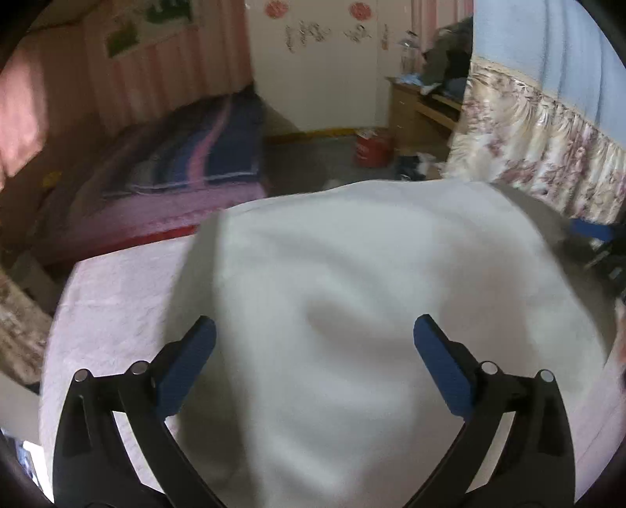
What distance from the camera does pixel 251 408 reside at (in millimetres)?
123

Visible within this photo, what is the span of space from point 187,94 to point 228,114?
53.86 inches

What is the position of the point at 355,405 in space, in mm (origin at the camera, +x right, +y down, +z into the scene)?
(26, 95, 126)

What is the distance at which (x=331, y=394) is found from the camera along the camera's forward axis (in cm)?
13.0

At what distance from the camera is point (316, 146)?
2.091 m

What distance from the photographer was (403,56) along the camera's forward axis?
1630 mm

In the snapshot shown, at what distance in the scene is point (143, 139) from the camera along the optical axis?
135.9 cm

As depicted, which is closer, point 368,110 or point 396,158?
point 396,158

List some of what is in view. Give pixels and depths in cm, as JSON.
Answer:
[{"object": "wooden desk", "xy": [419, 109], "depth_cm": 125.4}]

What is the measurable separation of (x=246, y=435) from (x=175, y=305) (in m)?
0.122

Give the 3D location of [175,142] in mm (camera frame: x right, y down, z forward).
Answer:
(-790, -625, 1131)

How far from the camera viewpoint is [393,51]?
163.5 centimetres

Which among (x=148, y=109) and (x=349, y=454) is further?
(x=148, y=109)

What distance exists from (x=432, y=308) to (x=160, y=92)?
3197 millimetres

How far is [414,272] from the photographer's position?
0.190 metres

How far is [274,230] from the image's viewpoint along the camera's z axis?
21.6 cm

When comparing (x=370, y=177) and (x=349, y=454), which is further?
(x=370, y=177)

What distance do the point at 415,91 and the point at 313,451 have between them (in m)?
1.701
